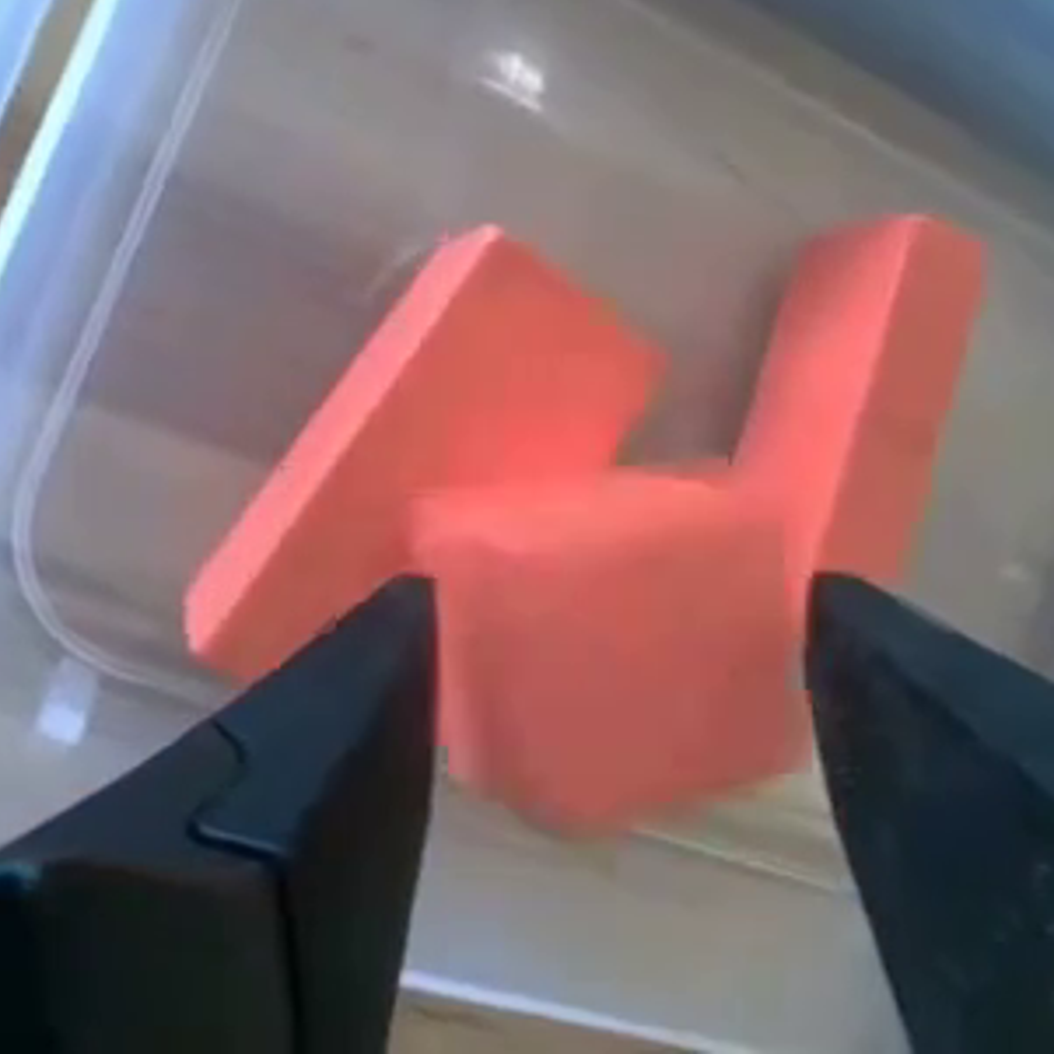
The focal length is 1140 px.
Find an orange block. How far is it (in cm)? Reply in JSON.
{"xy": [891, 278], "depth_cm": 15.8}
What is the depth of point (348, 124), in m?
0.164
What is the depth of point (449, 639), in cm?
11.8
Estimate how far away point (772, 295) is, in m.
0.187
